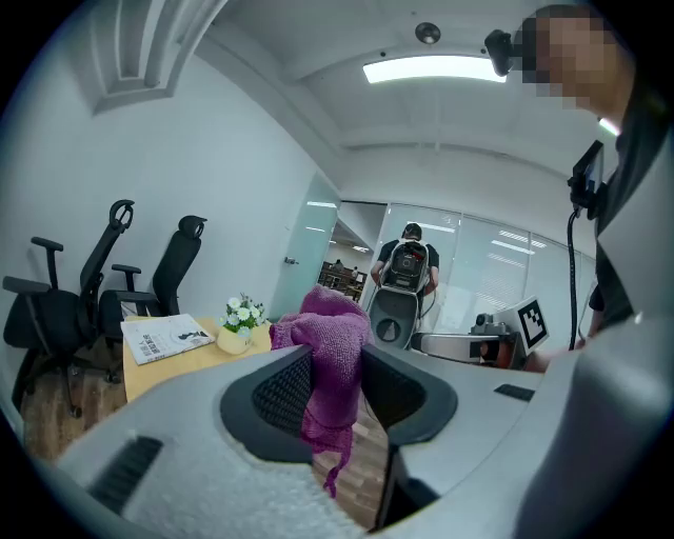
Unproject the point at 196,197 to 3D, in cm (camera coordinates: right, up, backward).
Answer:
(-121.9, 60.2, -105.4)

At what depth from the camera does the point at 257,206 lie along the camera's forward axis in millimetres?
1601

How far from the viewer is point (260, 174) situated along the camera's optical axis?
1.51 metres

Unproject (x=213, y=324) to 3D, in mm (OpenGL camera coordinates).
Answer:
(-490, -232, -519)

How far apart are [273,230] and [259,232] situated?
0.20 meters

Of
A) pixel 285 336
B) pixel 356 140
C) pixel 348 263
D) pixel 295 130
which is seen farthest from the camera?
pixel 348 263

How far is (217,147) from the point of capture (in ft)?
3.44

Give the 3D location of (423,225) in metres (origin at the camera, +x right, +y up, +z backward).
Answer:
(1.289, 0.604, -2.150)

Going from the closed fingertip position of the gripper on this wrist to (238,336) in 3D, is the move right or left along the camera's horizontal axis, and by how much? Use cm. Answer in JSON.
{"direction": "left", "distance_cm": 31.6}

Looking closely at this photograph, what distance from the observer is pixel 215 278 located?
4.532 feet

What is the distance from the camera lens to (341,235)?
4.18 meters

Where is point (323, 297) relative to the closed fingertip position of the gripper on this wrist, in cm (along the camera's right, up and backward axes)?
(-1.9, 2.8, -2.0)

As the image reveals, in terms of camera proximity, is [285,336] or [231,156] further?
[231,156]

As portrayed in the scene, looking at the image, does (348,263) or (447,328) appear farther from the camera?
(348,263)

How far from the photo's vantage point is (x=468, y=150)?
1.82m

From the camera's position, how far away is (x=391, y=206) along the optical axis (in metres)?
2.42

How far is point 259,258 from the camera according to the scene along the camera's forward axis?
1788mm

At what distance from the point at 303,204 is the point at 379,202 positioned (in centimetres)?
123.4

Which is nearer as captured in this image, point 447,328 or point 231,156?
point 231,156

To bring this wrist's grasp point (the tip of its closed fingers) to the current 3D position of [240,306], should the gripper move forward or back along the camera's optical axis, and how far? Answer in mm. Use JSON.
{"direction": "forward", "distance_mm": 324}

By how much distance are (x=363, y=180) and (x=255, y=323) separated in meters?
2.90

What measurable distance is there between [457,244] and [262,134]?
9.184 ft

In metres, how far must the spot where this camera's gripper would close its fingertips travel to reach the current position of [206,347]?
0.54

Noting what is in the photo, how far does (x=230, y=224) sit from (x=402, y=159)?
2.85 metres

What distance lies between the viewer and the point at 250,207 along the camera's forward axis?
1531 mm

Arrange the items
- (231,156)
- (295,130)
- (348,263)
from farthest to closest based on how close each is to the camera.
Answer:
1. (348,263)
2. (295,130)
3. (231,156)

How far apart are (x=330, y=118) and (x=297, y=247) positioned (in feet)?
7.51
